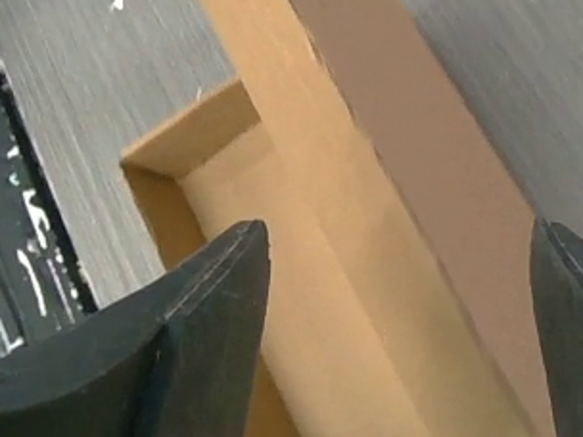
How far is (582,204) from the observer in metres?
0.425

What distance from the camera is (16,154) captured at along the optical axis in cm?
56.0

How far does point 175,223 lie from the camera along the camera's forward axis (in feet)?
1.612

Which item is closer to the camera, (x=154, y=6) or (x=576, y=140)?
(x=576, y=140)

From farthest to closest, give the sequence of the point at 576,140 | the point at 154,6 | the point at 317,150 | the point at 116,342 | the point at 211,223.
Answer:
the point at 154,6
the point at 211,223
the point at 576,140
the point at 317,150
the point at 116,342

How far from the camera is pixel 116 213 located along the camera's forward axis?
20.79 inches

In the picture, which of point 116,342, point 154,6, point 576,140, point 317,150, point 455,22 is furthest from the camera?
point 154,6

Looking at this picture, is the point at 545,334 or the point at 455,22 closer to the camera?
the point at 545,334

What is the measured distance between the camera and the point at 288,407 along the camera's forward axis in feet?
1.545

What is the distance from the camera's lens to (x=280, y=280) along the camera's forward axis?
0.481m

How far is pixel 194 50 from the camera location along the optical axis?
1.718 ft

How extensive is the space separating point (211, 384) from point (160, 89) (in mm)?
437

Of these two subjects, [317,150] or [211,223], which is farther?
[211,223]

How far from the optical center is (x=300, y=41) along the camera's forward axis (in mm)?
196

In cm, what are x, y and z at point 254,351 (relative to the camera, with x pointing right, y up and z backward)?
(-0.6, -2.4, -14.2)

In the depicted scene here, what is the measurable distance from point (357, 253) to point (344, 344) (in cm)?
26.8

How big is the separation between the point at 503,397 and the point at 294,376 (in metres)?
0.306

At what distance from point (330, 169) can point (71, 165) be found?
0.380 m

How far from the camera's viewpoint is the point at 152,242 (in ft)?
1.688

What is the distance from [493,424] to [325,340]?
29.0cm

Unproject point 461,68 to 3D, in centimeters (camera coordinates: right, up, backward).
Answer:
(10.7, 9.4, -46.0)

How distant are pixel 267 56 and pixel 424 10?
290mm

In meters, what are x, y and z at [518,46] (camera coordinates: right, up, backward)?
(0.141, 0.106, -0.448)
